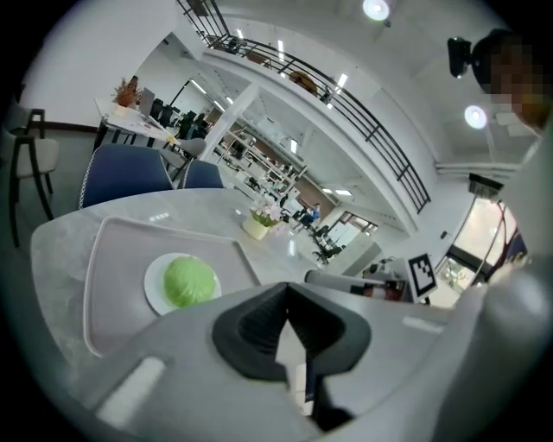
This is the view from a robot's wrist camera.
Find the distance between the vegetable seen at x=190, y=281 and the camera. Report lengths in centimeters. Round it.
18 centimeters
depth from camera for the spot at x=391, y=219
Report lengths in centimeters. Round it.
352 centimeters
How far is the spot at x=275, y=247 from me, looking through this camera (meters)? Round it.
0.70 meters
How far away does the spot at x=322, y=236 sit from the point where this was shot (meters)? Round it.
5.47 meters
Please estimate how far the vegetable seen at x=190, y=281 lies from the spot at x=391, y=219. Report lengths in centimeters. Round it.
502 centimeters
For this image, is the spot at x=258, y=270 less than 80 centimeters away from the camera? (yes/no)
Yes
